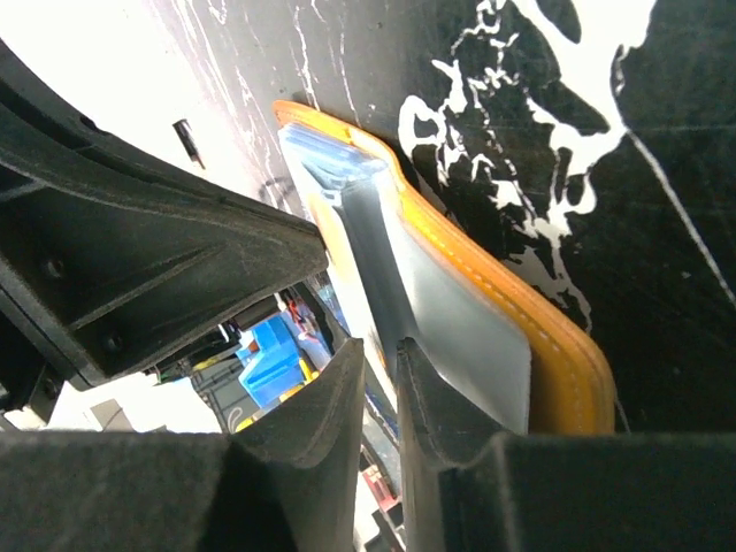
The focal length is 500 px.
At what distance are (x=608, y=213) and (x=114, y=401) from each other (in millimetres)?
1215

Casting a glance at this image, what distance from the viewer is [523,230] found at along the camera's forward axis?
0.299 feet

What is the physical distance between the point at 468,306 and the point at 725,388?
45mm

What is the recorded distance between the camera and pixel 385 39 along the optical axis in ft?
0.326

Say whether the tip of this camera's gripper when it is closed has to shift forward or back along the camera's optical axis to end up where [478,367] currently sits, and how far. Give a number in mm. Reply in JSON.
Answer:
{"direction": "back", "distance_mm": 44}

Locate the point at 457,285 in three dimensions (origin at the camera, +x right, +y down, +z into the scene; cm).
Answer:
(1.8, 0.2, 10.1)

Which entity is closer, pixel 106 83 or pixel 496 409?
pixel 496 409

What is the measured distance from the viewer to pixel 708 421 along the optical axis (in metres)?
0.073

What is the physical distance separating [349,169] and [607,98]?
0.250 ft

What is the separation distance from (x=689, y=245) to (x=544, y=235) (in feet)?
0.090

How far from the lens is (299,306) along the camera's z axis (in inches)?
19.09

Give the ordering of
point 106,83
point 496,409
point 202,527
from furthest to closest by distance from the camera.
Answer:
point 106,83 → point 496,409 → point 202,527

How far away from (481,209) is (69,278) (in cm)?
12.1

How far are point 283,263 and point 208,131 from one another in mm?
319

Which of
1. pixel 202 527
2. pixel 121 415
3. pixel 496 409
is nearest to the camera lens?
pixel 202 527

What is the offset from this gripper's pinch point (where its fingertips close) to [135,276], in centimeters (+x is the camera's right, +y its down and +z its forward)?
(-7.3, -2.0, 0.3)

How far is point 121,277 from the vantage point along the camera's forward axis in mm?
153

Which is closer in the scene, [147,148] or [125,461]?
[125,461]

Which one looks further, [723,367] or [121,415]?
[121,415]

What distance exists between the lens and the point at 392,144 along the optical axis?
0.400 feet

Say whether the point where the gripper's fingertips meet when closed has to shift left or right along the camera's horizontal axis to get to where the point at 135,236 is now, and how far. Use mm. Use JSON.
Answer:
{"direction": "left", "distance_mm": 71}

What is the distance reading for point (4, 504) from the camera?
31 millimetres

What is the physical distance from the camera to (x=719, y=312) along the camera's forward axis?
0.201ft

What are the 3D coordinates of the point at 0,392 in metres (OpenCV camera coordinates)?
(-0.097, 0.031, 0.134)

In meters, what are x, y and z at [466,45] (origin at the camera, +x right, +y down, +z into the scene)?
(0.016, -0.036, 0.079)

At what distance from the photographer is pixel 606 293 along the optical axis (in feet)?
0.260

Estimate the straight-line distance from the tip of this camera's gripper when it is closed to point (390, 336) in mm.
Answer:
11
